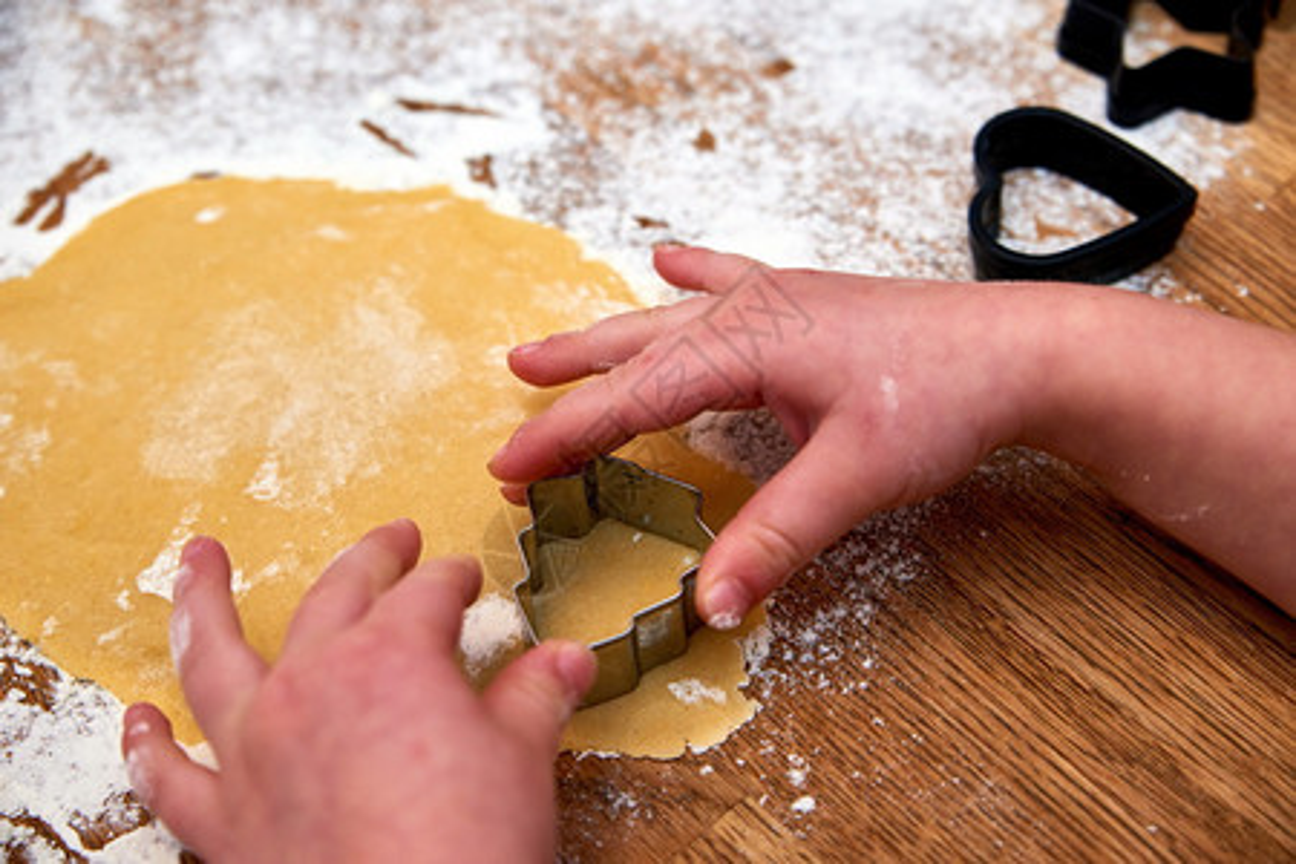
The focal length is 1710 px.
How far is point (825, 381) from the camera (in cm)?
35.9
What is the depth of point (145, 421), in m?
0.41
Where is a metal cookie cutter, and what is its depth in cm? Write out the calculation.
Pixel: (637, 511)
Edges: (594, 459), (637, 684)
Apparent size = √((637 − 594)² + (684 − 459)²) = 229 px
Actual size ≈ 5.0 cm
Distance = focal length × actual size / apparent size = 1710 × 5.0 / 229 = 37.3 cm
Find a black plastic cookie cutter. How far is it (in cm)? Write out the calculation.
Pixel: (1090, 171)
Edges: (977, 174), (1185, 223)
Apparent size = √((1185 − 977)² + (223 − 174)²) = 214 px
Actual size ≈ 5.5 cm
Distance = focal length × actual size / apparent size = 1710 × 5.5 / 214 = 43.9 cm
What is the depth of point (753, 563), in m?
0.34
